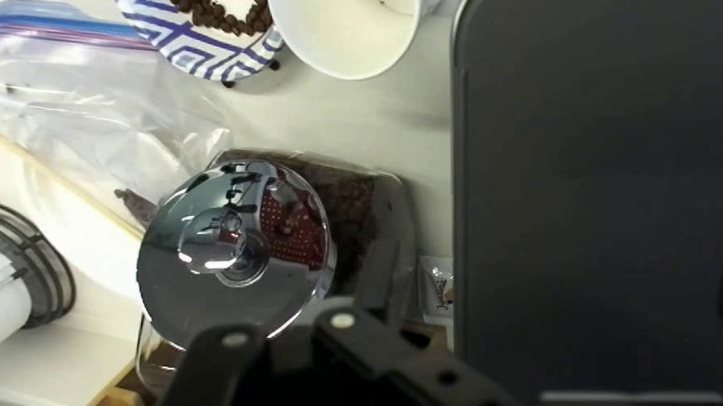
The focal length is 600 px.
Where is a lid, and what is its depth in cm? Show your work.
Position in the image: (236, 260)
Edge pixels: (137, 275), (328, 230)
Size in pixels = sqrt((328 - 137)**2 + (275 - 230)**2) = 196 px
Actual size ~ 12.3 cm
Distance from the camera = focal length * actual size / size in pixels = 600 * 12.3 / 196 = 37.7 cm
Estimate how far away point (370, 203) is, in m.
0.417
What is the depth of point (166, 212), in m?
0.387
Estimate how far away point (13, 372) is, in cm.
67.8
